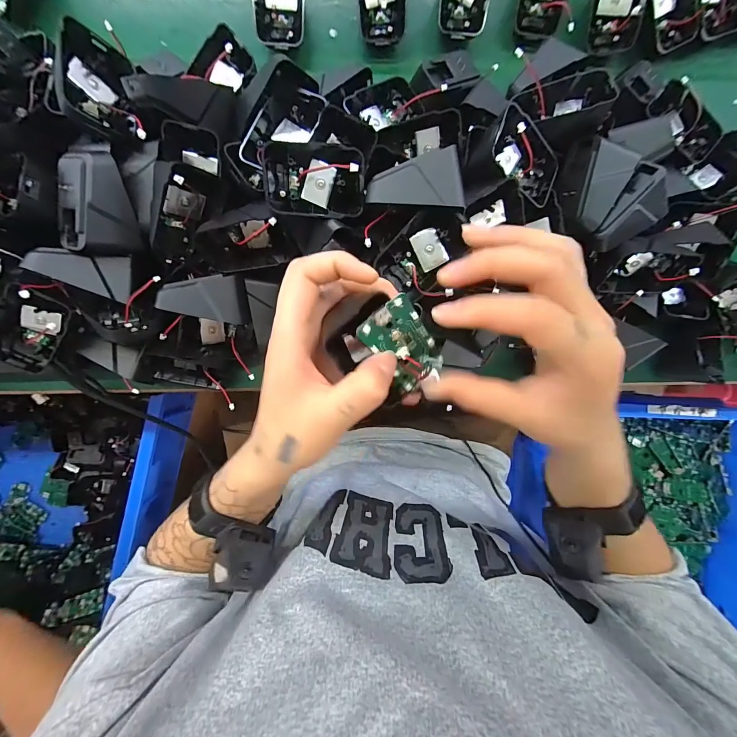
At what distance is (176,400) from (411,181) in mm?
489

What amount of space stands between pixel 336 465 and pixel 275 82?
1.142 ft

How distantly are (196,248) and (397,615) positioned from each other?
30.1 cm

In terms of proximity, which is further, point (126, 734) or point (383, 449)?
point (383, 449)

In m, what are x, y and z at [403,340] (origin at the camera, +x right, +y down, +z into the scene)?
(0.019, -0.016, 0.191)

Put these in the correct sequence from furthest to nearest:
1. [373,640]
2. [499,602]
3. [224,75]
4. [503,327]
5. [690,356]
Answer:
1. [690,356]
2. [224,75]
3. [499,602]
4. [373,640]
5. [503,327]

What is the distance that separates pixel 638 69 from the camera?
310 millimetres

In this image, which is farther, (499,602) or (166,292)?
(166,292)

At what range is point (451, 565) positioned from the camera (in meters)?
0.25

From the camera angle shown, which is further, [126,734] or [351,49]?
[351,49]

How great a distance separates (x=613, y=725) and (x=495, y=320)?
0.19 metres

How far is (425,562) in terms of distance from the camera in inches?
10.00

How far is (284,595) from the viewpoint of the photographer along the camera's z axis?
0.722 feet

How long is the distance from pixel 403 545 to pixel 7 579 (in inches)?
30.00

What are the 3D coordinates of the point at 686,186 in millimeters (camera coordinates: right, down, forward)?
(291, -166, 316)

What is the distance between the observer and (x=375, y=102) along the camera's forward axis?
12.16 inches

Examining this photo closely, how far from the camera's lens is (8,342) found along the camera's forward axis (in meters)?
0.28

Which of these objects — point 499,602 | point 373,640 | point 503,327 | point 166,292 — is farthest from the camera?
point 166,292

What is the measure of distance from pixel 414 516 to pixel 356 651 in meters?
0.13

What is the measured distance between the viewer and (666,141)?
27.5cm

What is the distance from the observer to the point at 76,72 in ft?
0.77

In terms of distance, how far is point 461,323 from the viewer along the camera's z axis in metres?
0.16

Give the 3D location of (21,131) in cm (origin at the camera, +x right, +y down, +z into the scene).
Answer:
(-24.2, -16.6, 24.2)
